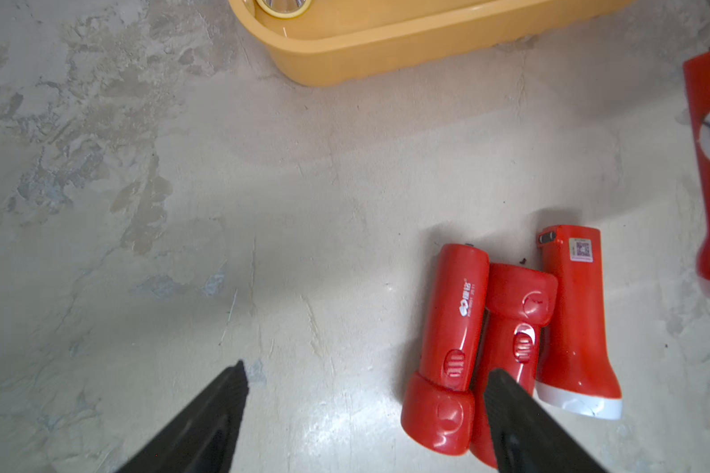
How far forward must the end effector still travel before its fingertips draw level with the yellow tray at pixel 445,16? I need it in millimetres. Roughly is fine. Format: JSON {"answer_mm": 151}
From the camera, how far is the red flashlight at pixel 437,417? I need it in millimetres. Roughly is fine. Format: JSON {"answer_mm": 181}
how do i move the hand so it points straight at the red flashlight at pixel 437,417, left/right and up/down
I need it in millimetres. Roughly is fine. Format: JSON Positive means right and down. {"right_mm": 41, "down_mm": 95}
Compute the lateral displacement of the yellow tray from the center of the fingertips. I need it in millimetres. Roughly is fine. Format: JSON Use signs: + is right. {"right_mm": 47}
